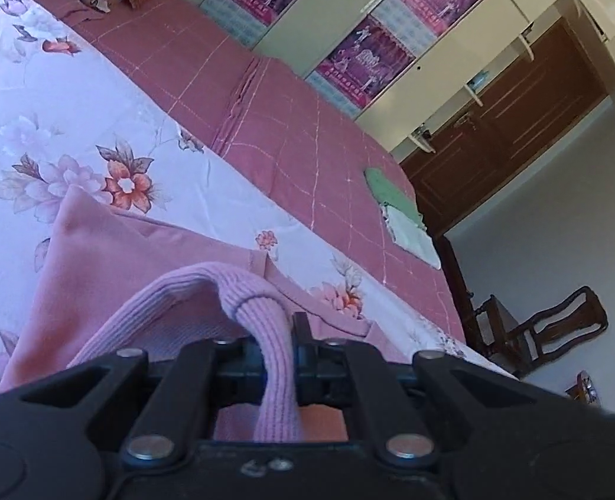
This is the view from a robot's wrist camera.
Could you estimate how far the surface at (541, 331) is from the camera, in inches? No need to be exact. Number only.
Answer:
101
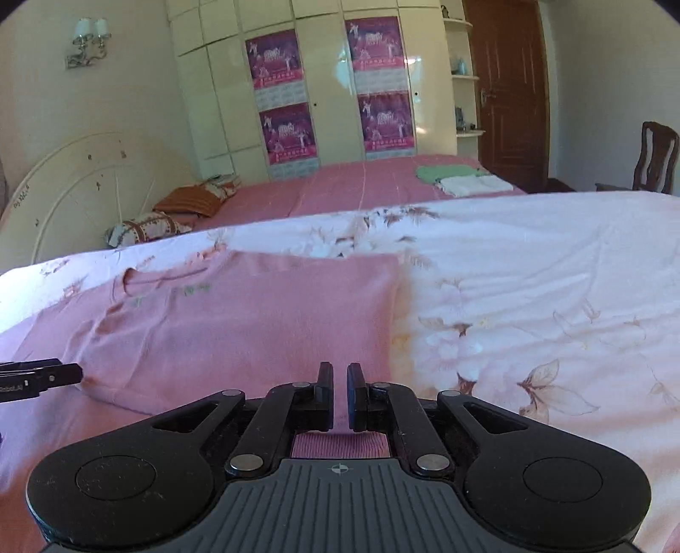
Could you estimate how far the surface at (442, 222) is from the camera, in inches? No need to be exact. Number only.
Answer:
14
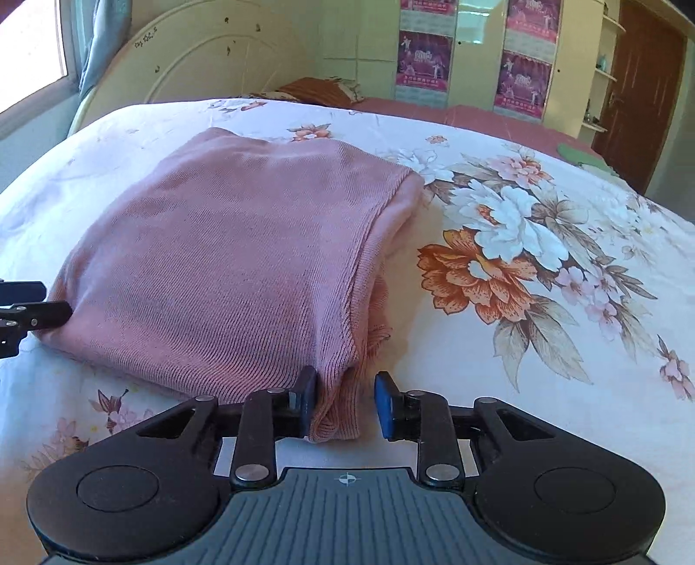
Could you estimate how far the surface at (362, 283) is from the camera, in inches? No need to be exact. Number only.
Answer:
6
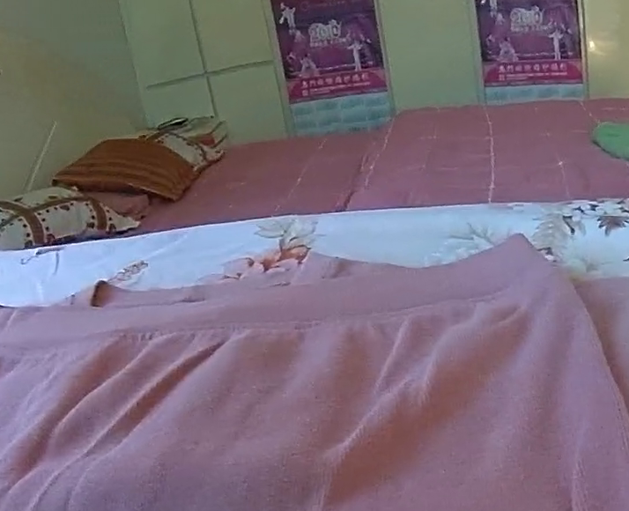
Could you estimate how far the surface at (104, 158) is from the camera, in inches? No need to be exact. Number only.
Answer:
73
